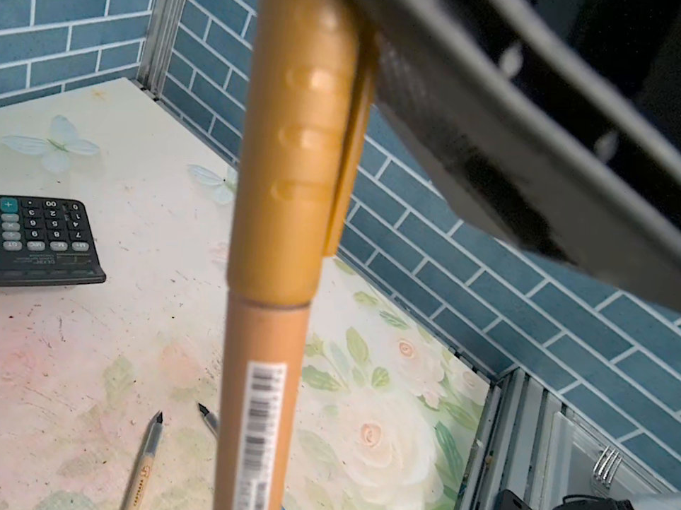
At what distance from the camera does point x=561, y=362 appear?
29.2in
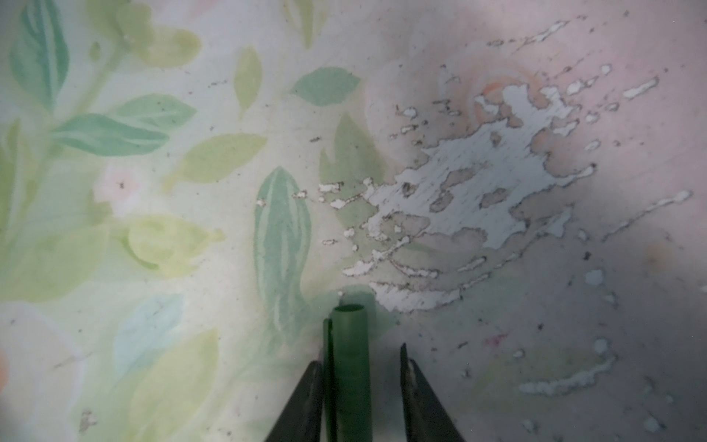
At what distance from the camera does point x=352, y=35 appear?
4.1in
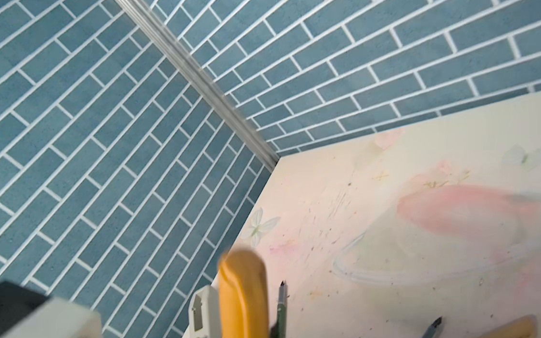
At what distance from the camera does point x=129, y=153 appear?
26.7in
